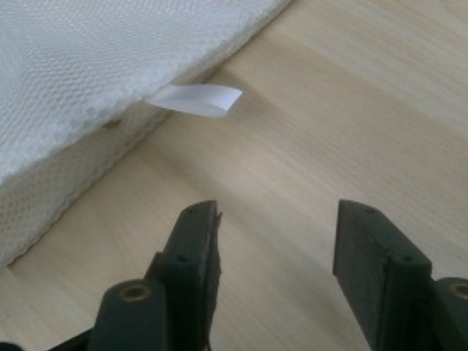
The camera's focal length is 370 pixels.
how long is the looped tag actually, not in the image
3.9 cm
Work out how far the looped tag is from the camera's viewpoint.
16.9 cm
